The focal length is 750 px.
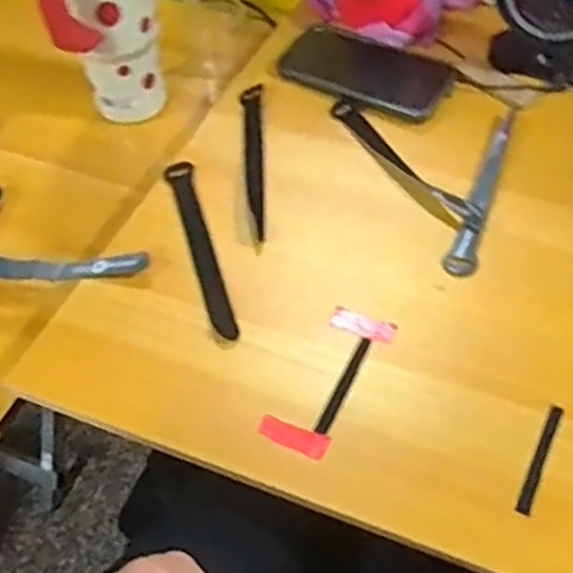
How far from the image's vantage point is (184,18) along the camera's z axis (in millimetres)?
849

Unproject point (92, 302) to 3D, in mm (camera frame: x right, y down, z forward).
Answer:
(-146, 13, 577)

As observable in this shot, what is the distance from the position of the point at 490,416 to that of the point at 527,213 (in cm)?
19.4

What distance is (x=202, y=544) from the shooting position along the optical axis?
50.3 centimetres

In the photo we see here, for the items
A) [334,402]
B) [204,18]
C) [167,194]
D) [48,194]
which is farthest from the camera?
[204,18]

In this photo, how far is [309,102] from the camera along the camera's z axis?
714 mm

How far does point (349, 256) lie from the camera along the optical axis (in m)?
0.595

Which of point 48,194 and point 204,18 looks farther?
point 204,18

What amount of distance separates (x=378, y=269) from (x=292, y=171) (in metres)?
0.134

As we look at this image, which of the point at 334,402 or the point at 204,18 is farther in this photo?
the point at 204,18

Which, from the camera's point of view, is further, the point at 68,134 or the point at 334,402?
the point at 68,134

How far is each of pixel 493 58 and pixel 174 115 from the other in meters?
0.329

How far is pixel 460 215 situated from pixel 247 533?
30.4 centimetres

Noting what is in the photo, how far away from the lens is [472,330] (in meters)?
0.548

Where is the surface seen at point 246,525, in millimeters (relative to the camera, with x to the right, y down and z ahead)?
(-27, 163, 502)

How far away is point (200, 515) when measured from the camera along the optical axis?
509 mm

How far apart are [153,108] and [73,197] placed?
129 mm

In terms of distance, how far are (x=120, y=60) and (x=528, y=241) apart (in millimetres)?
413

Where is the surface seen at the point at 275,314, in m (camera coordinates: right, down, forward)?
(-0.007, 0.022, 0.560)

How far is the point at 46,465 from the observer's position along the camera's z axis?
1030mm

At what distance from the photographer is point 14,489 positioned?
1133 millimetres

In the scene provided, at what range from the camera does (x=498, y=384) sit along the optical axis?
1.708ft

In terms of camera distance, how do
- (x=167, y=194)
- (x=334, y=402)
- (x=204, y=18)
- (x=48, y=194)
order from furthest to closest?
(x=204, y=18) → (x=48, y=194) → (x=167, y=194) → (x=334, y=402)
